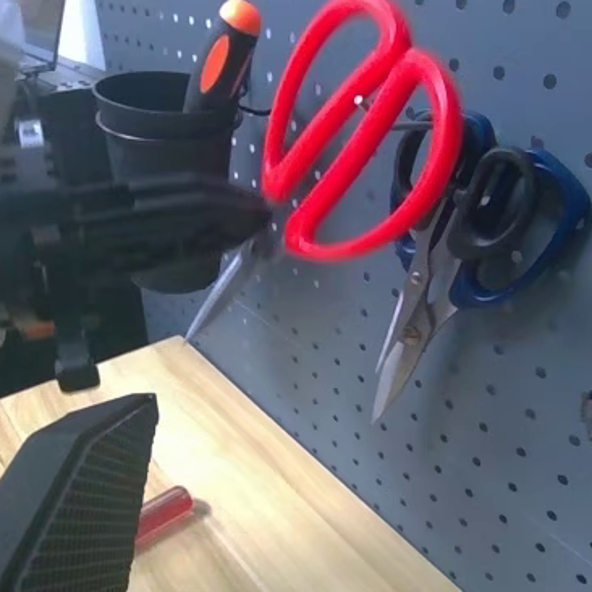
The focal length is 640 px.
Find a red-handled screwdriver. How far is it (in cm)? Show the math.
Location: (224, 62)
Endpoints: (205, 109), (246, 2)
Span in pixels = √((246 - 205)² + (109 - 2)²) = 115 px
True span ≈ 6.0 cm
Distance = focal length × true span / span in pixels = 640 × 6.0 / 115 = 33.4 cm
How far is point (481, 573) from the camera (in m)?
0.388
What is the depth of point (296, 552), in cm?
44.4
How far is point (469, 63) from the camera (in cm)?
26.5
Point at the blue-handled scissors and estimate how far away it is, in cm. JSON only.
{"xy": [476, 230], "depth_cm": 26.2}
